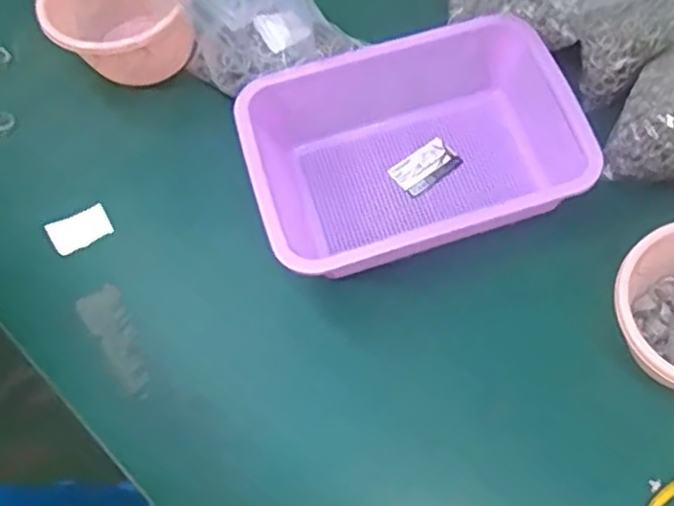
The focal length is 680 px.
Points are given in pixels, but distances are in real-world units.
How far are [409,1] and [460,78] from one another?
0.530 ft

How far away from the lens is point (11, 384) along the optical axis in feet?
4.570

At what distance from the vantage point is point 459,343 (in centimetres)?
61.9

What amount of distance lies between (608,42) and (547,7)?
0.266ft

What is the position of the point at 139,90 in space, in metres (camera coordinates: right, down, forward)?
(-0.208, -0.175, 0.815)

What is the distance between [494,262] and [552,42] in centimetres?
25.2

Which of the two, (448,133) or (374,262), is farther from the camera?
(448,133)

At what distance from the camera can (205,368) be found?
0.637 meters

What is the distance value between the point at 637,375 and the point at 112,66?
60.6 cm

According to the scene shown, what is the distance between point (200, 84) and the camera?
80.7 centimetres

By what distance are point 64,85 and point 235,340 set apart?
0.371 meters

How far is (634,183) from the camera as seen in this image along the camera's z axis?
0.658m

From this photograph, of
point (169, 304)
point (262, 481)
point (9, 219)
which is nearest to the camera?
point (262, 481)

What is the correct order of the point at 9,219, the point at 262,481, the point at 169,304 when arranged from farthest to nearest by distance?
the point at 9,219 > the point at 169,304 > the point at 262,481

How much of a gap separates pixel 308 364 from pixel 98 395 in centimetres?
18.9

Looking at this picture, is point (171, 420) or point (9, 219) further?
point (9, 219)

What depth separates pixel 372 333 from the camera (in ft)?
2.043

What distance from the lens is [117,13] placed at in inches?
33.12

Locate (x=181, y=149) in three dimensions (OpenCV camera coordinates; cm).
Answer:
(-15.9, -10.8, 78.3)

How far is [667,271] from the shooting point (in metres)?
0.588

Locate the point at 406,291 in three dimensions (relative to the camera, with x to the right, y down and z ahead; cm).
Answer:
(6.7, 3.7, 63.8)

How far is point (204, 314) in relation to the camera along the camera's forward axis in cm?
66.4

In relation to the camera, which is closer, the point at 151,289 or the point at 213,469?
the point at 213,469
